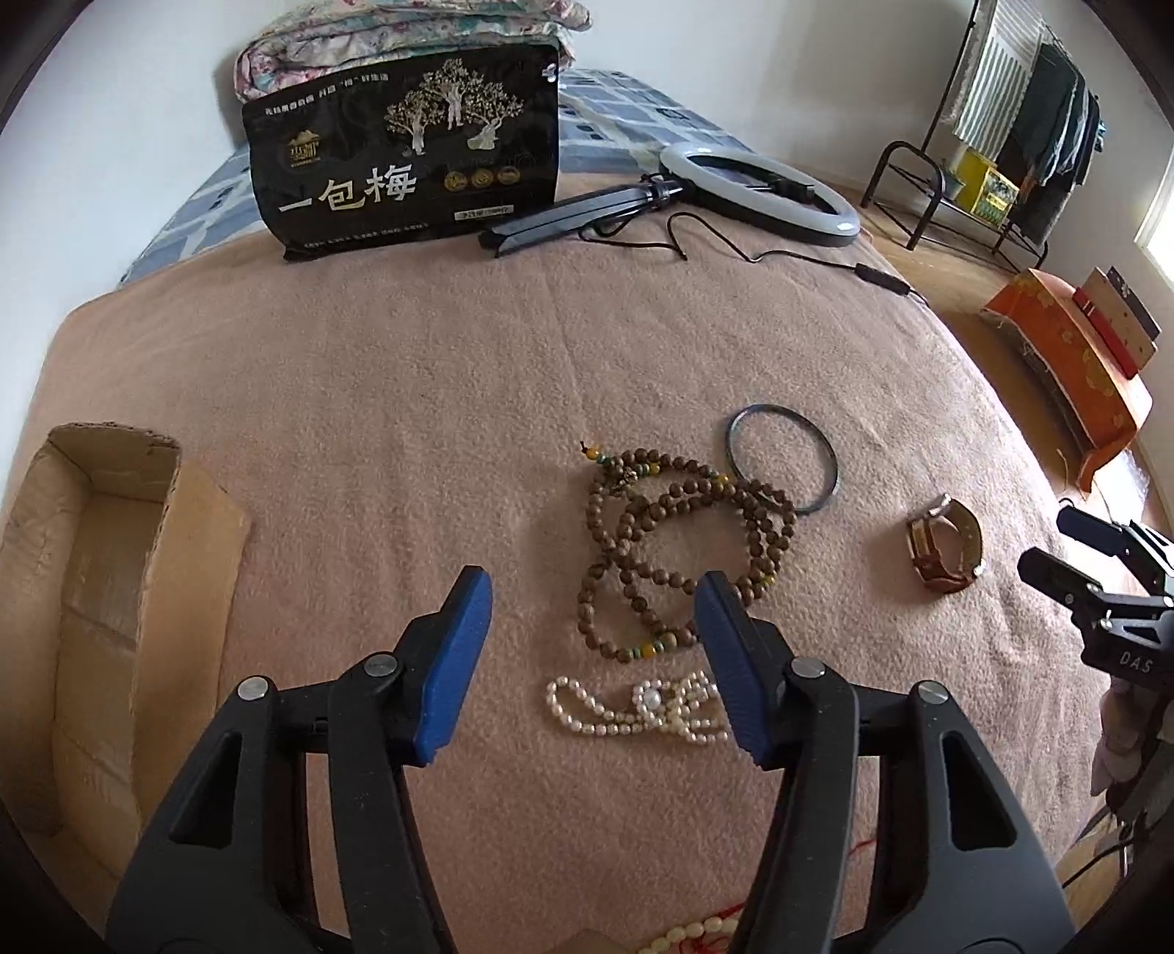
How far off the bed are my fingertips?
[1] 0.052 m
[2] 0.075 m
1
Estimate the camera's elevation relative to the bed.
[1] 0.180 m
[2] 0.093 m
1
